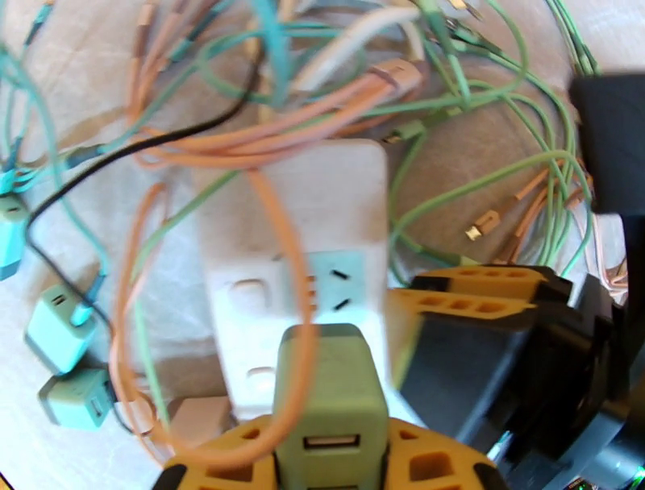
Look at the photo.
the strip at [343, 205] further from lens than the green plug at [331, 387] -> yes
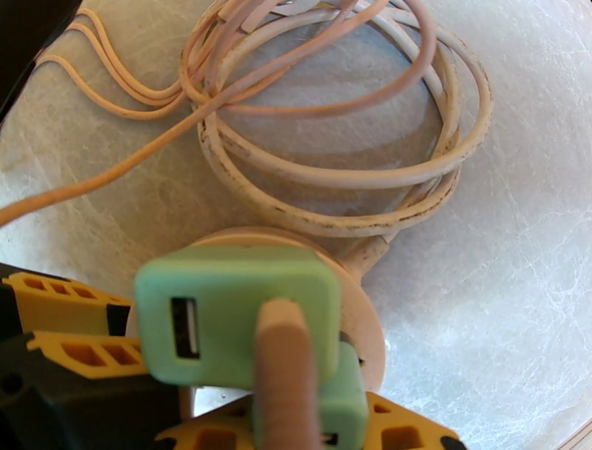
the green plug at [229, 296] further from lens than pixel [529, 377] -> no
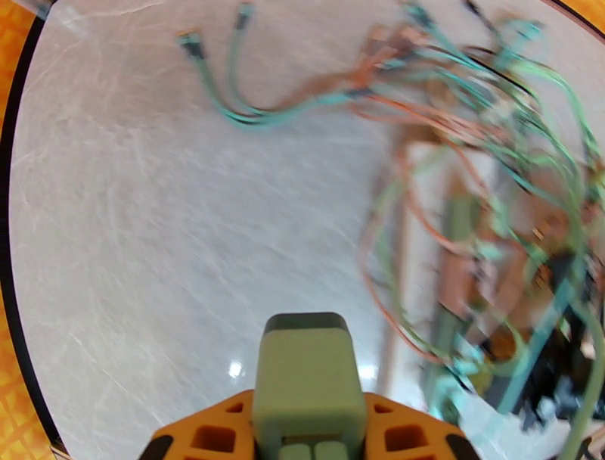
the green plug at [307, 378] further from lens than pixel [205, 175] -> no
